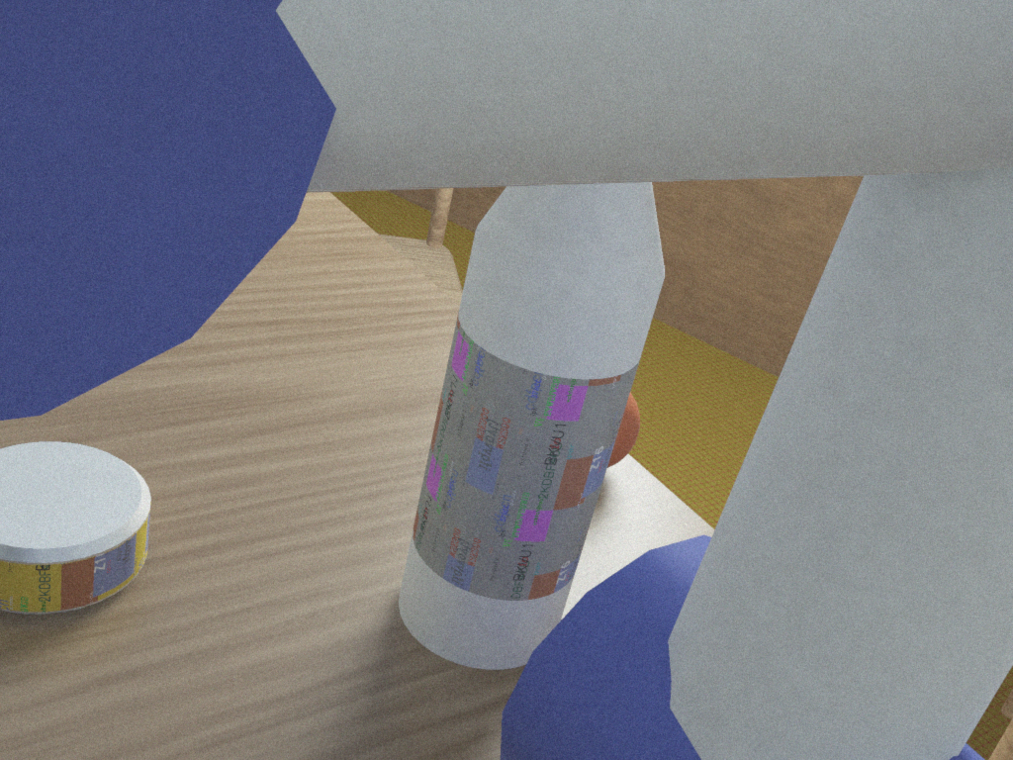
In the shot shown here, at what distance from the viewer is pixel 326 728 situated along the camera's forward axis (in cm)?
45.4

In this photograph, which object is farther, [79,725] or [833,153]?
[79,725]

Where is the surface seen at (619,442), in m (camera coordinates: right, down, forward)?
(0.063, 0.035, 0.631)

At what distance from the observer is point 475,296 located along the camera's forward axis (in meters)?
0.44

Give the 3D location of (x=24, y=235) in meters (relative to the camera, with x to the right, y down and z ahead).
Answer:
(-0.063, -0.019, 0.149)

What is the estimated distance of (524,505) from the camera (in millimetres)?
459

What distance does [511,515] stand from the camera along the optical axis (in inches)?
18.15

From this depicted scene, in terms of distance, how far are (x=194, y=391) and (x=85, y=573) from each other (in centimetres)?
19.2

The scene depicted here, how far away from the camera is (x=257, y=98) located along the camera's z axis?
0.517ft

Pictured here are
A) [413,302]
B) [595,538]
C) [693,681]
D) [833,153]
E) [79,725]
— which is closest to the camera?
[833,153]

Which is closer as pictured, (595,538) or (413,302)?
(595,538)

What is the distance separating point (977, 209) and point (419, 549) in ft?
1.04

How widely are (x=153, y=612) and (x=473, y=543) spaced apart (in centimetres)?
14.3

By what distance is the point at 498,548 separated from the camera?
470 millimetres

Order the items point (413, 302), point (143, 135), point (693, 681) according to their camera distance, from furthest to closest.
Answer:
1. point (413, 302)
2. point (693, 681)
3. point (143, 135)

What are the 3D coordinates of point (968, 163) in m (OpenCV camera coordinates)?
(0.087, -0.041, 0.214)

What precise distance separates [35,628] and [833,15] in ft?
1.35

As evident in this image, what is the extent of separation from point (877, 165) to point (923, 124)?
0.01 metres

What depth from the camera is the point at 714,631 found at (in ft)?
0.96

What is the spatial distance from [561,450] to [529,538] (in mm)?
44

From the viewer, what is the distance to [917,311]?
239 mm

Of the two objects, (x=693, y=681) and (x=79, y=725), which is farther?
(x=79, y=725)

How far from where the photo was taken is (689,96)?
17.9 cm
